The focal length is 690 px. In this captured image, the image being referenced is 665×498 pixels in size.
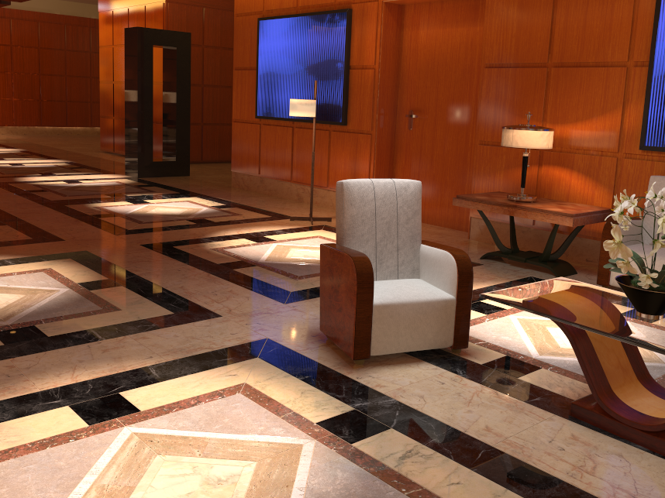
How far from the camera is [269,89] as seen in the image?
9855 millimetres

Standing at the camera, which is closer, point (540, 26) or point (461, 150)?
point (540, 26)

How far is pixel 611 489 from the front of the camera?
2662mm

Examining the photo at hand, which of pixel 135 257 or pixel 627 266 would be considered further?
pixel 135 257

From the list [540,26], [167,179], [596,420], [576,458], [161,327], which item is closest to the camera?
[576,458]

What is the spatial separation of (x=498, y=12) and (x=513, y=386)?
4.58 metres

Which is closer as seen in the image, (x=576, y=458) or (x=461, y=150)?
(x=576, y=458)

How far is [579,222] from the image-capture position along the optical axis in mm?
5601

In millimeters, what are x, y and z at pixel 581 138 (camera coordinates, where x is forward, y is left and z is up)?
(6334, -2329, 1036)

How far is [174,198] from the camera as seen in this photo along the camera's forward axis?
9.54 m

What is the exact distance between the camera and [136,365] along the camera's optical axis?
3675 mm

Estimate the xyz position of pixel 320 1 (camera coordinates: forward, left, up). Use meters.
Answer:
(8.90, 0.16, 3.26)

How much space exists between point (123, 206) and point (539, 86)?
521 centimetres

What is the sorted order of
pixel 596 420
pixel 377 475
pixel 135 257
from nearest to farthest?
1. pixel 377 475
2. pixel 596 420
3. pixel 135 257

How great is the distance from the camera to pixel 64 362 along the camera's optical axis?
3.67 m

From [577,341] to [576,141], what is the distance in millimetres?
3651

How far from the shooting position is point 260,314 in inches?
181

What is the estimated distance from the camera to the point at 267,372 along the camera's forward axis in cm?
364

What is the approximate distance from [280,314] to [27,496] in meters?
2.32

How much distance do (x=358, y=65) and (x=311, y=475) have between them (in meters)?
6.66

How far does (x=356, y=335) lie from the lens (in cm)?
371

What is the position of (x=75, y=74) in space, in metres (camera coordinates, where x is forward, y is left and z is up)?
(21.89, 8.23, 5.59)

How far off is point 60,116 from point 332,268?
20346mm
